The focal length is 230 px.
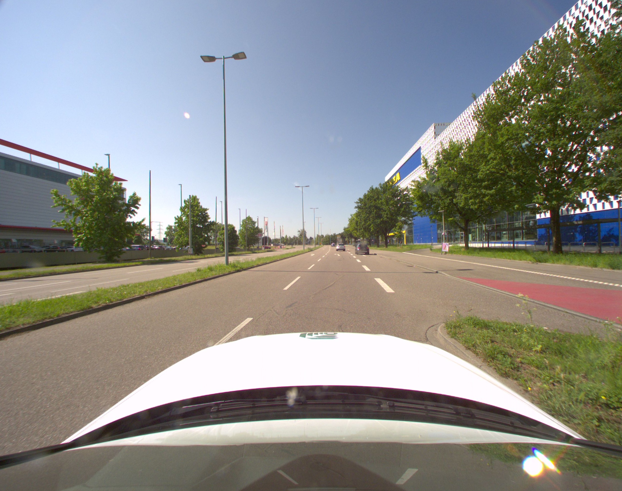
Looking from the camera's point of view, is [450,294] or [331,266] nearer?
[450,294]

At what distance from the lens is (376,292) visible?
24.1ft

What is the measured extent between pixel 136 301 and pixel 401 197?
161 feet

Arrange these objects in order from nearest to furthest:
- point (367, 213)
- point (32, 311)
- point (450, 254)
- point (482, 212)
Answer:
point (32, 311)
point (450, 254)
point (482, 212)
point (367, 213)

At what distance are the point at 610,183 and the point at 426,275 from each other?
40.0 feet

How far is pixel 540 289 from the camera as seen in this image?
23.7 feet

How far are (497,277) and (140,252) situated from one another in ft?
141

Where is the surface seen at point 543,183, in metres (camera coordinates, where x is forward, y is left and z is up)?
(16.43, -16.13, 4.22)

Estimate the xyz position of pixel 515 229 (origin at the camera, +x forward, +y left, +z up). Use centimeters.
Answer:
(2806, -2409, 173)

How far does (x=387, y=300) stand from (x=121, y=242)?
31754mm

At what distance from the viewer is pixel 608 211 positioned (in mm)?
24765

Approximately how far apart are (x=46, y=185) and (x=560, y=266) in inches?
4225

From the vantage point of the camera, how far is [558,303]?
5.73 meters

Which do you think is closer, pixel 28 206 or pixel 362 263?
pixel 362 263

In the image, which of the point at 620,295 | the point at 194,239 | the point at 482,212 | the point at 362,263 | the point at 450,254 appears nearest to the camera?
the point at 620,295

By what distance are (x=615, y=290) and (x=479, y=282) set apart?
319 cm

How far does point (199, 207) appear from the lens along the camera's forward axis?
130ft

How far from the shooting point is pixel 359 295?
693 cm

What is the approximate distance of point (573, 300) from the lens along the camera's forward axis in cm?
591

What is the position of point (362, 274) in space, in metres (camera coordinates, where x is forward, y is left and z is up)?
(11.45, -2.33, -1.49)

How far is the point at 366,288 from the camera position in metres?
7.91

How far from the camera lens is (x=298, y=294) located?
7.08m
